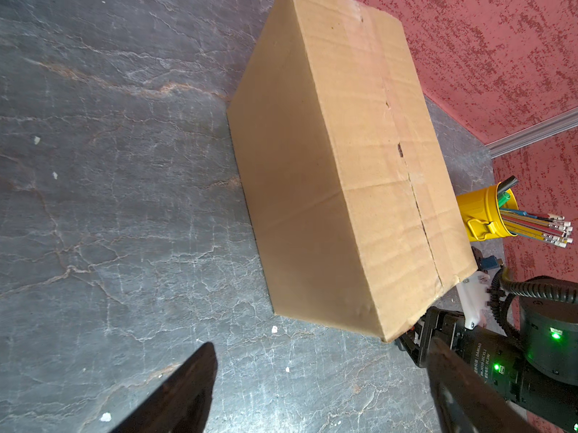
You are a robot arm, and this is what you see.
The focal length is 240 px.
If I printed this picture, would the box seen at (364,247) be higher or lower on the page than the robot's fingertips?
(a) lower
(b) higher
b
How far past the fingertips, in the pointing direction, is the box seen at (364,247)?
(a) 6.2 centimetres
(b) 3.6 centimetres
a
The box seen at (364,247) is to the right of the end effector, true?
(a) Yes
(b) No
a
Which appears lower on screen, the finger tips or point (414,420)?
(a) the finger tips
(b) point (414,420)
b
